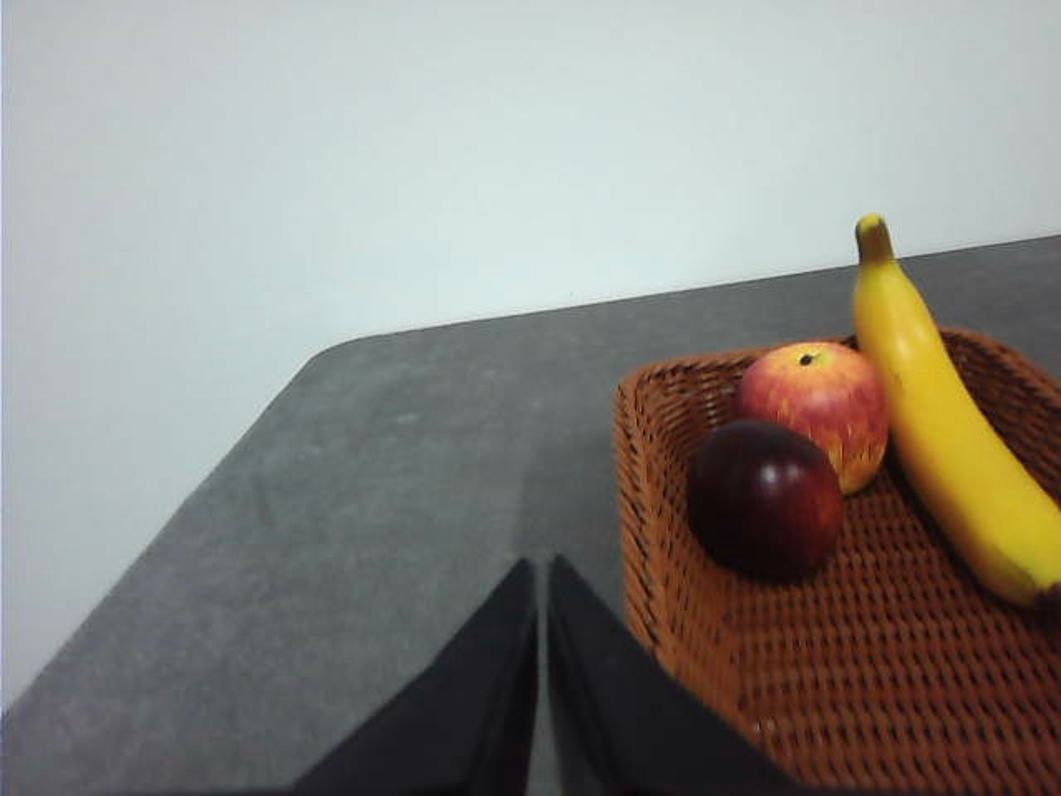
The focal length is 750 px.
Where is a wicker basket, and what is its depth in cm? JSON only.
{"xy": [879, 672], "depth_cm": 27.0}
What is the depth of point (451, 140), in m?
0.666
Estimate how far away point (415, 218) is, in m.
0.695
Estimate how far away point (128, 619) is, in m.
0.389
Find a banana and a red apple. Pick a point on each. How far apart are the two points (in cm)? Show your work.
Banana: at (992, 509), depth ≈ 28.8 cm
Red apple: at (816, 388), depth ≈ 34.0 cm
Offset across the image ≈ 6.7 cm
Depth offset = 34.0 - 28.8 = 5.2 cm
Total distance = √(offset across the image² + depth offset²) = √(6.7² + 5.2²) = 8.5 cm
